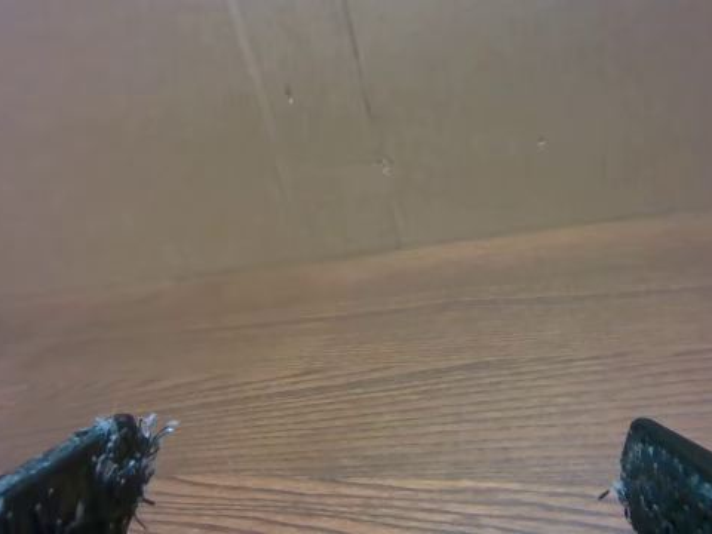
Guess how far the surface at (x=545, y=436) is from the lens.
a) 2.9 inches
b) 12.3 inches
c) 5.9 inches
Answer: b)
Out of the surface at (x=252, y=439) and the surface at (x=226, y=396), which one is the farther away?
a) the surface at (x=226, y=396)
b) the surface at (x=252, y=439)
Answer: a)
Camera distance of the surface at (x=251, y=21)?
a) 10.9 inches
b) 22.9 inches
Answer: b)
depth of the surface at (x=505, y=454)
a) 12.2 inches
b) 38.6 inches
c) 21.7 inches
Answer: a)
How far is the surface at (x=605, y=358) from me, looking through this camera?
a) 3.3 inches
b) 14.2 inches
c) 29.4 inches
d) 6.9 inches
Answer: b)
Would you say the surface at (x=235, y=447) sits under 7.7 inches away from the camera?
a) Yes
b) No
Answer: b)
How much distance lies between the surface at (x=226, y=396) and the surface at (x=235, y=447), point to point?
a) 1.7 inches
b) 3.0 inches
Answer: b)
